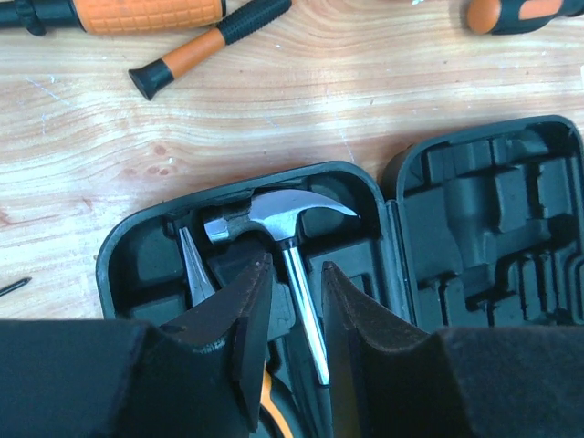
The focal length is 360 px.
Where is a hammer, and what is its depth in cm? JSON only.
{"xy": [272, 212], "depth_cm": 17.3}
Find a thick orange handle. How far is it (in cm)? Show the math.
Location: (100, 15)
Endpoints: (78, 16), (222, 16)
Size in the image = 222 − 78 = 144 px
Physical size ≈ 6.1 cm
Distance = focal length × physical size / size in the image = 360 × 6.1 / 144 = 15.2 cm
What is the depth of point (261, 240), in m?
0.182
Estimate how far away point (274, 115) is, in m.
0.199
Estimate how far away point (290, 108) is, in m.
0.201
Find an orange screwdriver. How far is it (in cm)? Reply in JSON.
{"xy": [497, 17], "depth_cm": 20.7}
